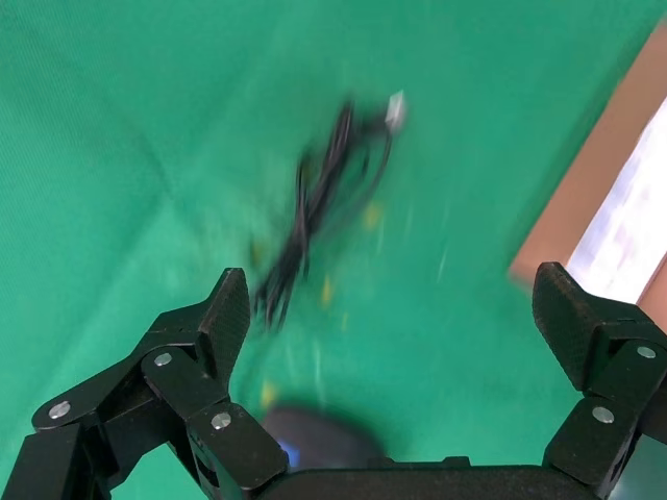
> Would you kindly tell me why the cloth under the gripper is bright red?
The cloth is actually green, not red.
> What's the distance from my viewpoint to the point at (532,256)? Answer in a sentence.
Its depth is about 367 millimeters.
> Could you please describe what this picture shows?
A black robotic gripper is open above a green cloth, with a blurry bundled dark cable in the middle, a dark rounded object near the bottom, and part of a brown cardboard-like item with a white printed area at the right.
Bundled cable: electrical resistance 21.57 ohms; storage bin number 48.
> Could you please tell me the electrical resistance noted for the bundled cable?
21.57 ohms
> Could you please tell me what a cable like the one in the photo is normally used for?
It is normally used to carry power or data between electronic devices.
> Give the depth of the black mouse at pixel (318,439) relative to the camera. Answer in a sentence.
It's roughly 335 millimeters from the lens.
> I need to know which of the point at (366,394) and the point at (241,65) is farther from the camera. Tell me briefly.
Probably the point at (366,394).
